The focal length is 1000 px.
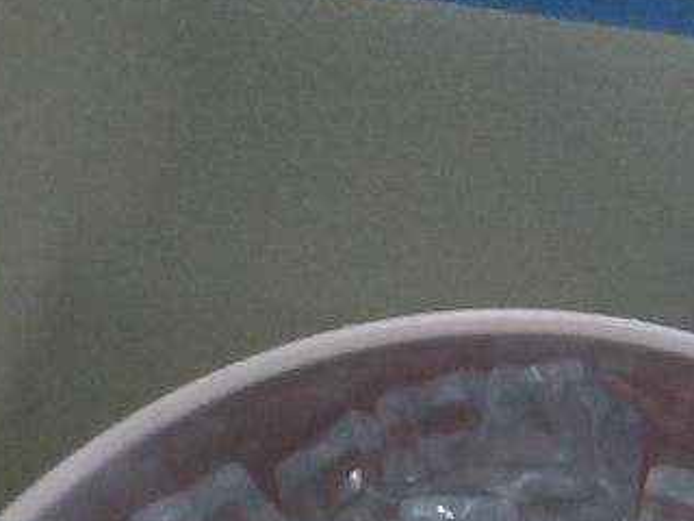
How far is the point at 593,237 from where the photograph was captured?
0.784ft

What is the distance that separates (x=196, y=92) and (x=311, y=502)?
0.10m

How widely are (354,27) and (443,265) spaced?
2.36 inches

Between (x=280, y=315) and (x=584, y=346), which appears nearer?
(x=584, y=346)

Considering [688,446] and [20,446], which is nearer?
[688,446]

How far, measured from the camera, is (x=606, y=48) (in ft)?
0.79

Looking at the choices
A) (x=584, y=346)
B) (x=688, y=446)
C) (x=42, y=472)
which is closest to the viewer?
(x=584, y=346)

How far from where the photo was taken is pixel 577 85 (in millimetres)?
240

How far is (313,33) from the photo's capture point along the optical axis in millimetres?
242

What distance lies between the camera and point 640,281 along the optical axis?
0.24 m

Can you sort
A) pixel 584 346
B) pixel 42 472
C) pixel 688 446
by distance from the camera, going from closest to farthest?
pixel 584 346
pixel 688 446
pixel 42 472

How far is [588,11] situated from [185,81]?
0.318 feet

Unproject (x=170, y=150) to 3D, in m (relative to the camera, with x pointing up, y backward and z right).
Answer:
(0.025, -0.241, -0.041)

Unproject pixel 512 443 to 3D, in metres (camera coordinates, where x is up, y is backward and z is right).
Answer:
(-0.033, -0.176, 0.030)

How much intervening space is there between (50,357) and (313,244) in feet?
0.22

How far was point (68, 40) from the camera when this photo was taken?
0.795 ft

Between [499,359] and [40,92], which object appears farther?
[40,92]

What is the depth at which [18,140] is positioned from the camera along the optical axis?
9.52 inches

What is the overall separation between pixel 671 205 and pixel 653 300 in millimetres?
24

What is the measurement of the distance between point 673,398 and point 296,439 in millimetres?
71

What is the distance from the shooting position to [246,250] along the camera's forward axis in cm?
24.0

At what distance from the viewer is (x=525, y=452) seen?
0.18 meters

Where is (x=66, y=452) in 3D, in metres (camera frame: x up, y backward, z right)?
(-0.045, -0.239, -0.065)
